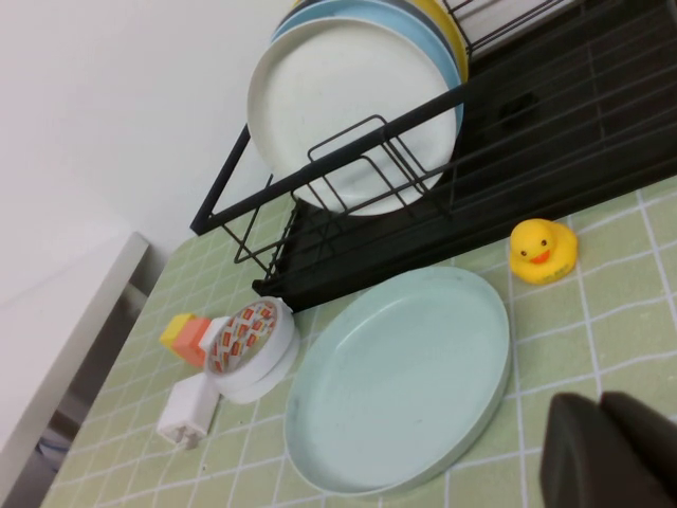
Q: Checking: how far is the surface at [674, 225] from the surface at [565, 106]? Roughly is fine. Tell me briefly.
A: The surface at [674, 225] and the surface at [565, 106] sit about 17 centimetres from each other.
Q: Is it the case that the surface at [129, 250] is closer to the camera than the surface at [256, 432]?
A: Nope.
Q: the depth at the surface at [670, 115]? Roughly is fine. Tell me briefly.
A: The distance from the camera to the surface at [670, 115] is 44 centimetres.
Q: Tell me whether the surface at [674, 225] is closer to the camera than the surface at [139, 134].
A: Yep.
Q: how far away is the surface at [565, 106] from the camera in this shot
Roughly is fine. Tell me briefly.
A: Relative to the camera, the surface at [565, 106] sits at a depth of 54 centimetres.
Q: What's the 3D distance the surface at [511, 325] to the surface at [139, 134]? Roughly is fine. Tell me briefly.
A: Straight-line distance, the surface at [511, 325] to the surface at [139, 134]: 61 centimetres.
